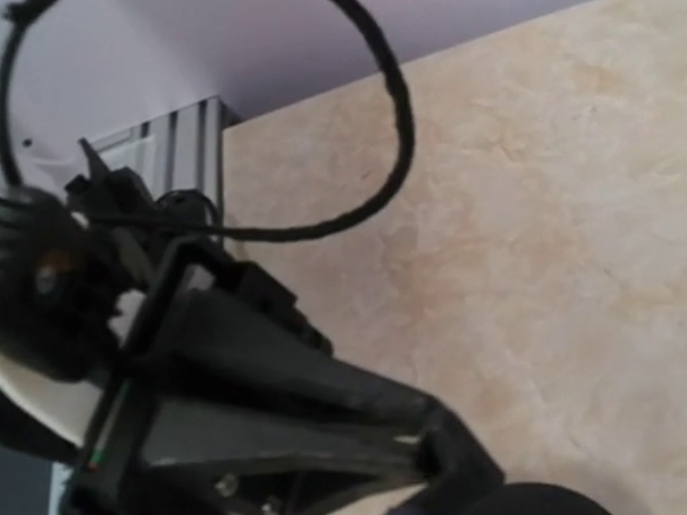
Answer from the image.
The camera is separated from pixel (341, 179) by 60 cm.
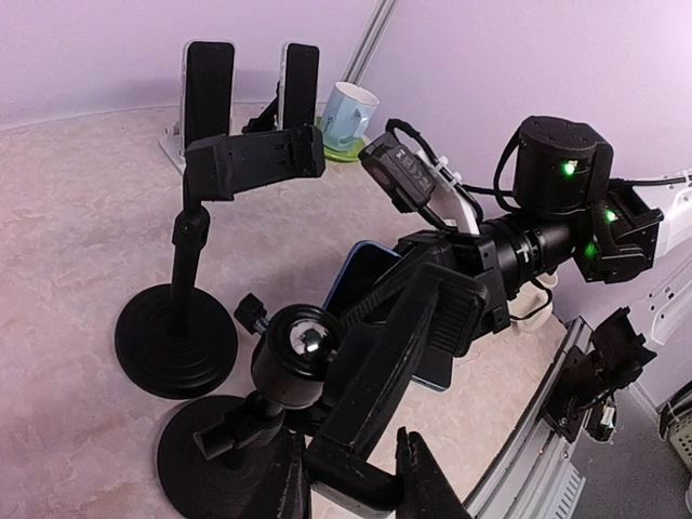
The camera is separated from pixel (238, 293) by 38 cm.
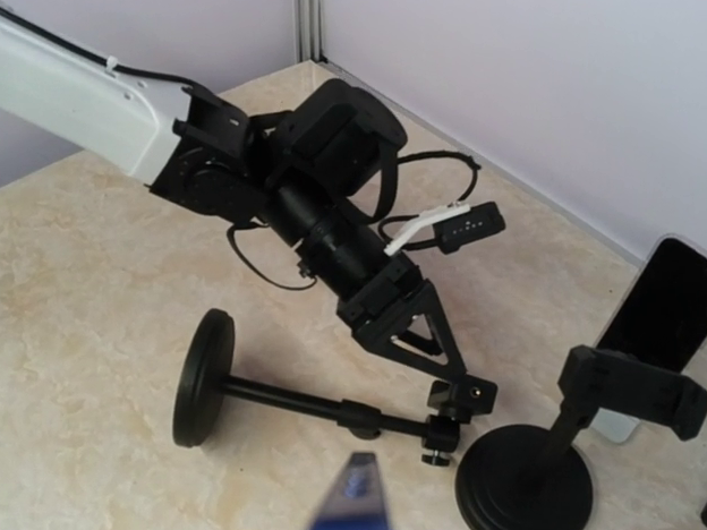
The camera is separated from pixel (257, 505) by 43 cm.
